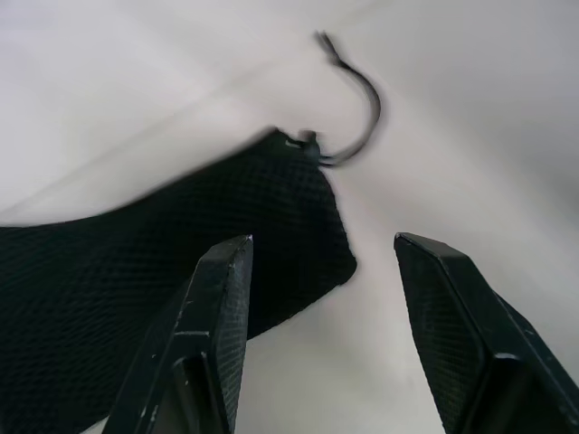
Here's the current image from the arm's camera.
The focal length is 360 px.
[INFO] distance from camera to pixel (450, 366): 68 millimeters
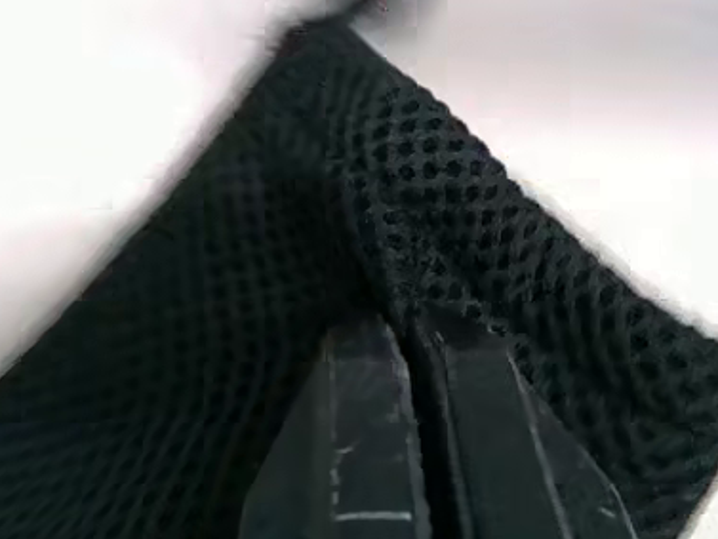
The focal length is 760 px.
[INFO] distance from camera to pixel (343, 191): 105 millimeters
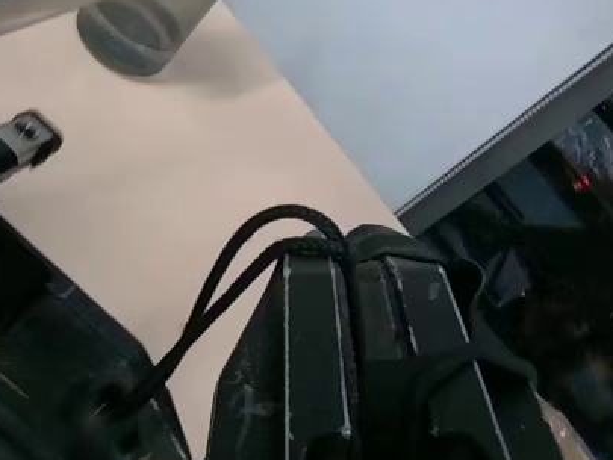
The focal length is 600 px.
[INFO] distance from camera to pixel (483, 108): 777 millimeters
